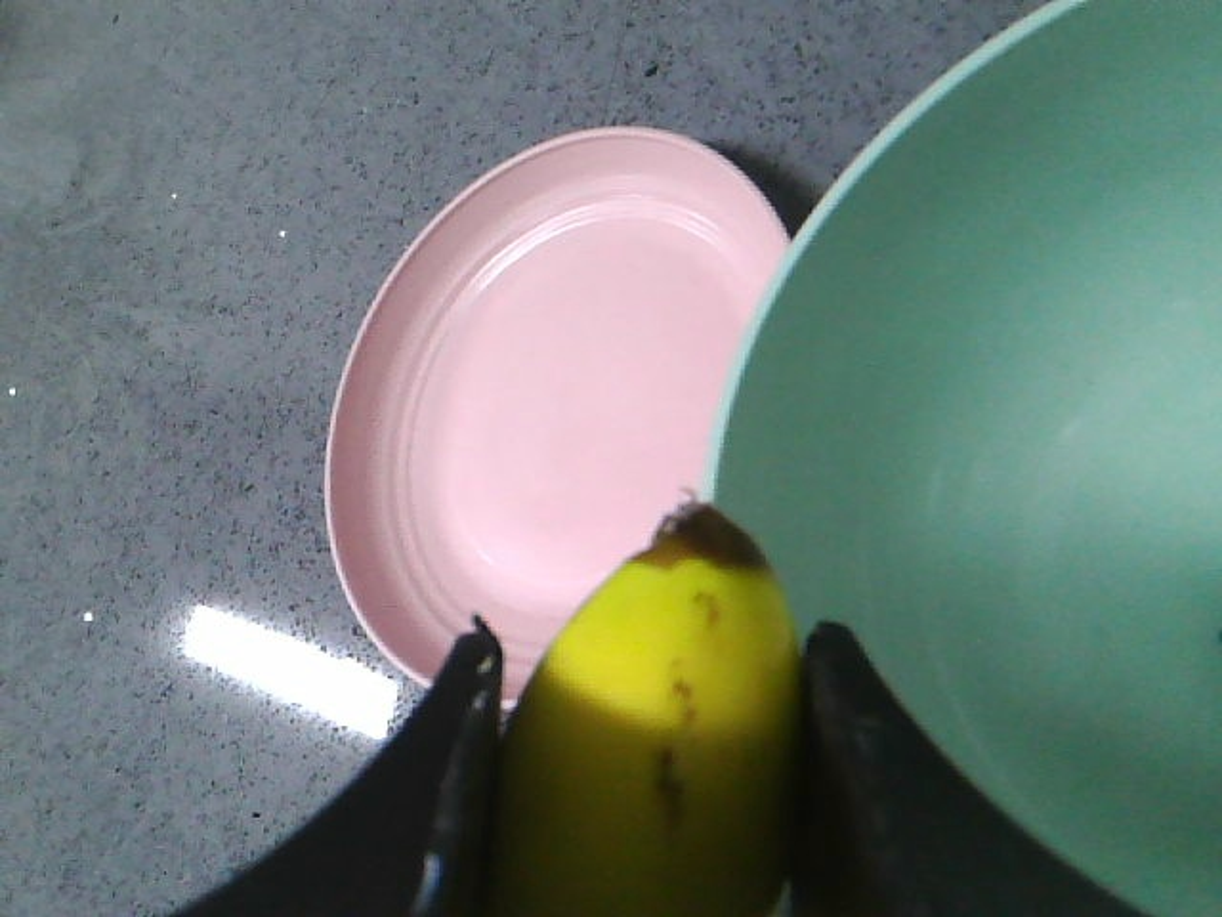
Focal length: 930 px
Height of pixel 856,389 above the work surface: 6.0 cm
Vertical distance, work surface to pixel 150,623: 0.0 cm
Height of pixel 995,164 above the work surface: 7.3 cm
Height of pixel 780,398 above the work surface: 8.1 cm
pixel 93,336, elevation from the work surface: 0.0 cm
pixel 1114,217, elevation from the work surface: 4.5 cm
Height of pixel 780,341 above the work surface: 8.7 cm
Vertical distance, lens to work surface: 25.0 cm
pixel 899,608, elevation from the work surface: 4.0 cm
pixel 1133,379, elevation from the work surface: 1.7 cm
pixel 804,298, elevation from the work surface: 8.7 cm
